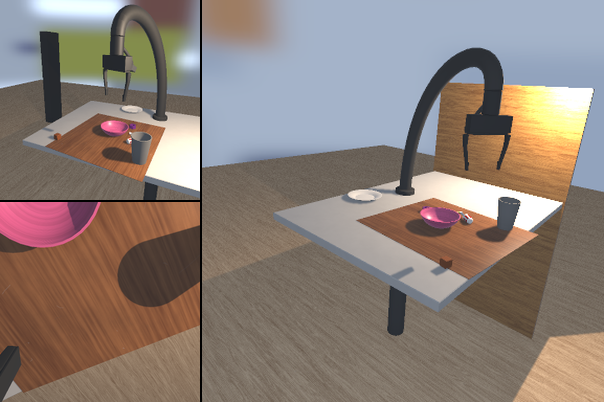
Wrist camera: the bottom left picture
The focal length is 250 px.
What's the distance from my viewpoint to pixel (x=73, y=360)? The camera is 413 mm from pixel (x=73, y=360).
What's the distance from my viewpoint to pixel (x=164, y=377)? The camera is 1438 mm from pixel (x=164, y=377).
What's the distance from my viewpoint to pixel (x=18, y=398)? The camera is 1558 mm from pixel (x=18, y=398).
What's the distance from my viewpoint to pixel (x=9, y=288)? The camera is 363 mm from pixel (x=9, y=288).
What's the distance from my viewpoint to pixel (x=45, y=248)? The camera is 335 mm from pixel (x=45, y=248).
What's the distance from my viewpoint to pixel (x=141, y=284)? The camera is 350 mm from pixel (x=141, y=284).
